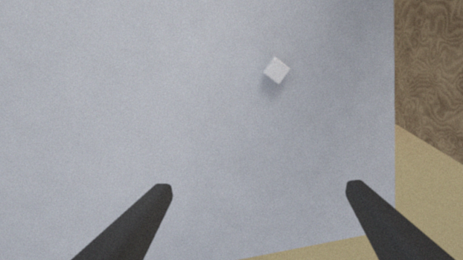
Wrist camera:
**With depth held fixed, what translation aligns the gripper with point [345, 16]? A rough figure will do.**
Right: 4 inches and up: 3 inches.

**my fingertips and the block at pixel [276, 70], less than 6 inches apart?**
No.

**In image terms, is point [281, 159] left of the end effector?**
No.

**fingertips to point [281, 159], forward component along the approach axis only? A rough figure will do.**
9 inches.

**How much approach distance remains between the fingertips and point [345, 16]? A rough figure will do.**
9 inches.

